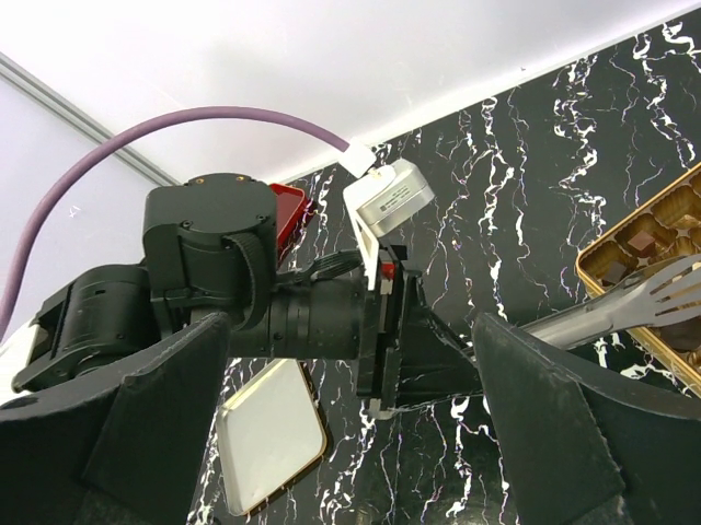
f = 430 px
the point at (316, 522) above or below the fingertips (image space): below
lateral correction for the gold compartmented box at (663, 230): 312 mm right
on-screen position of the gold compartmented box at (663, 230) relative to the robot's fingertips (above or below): above
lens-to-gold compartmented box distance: 425 mm
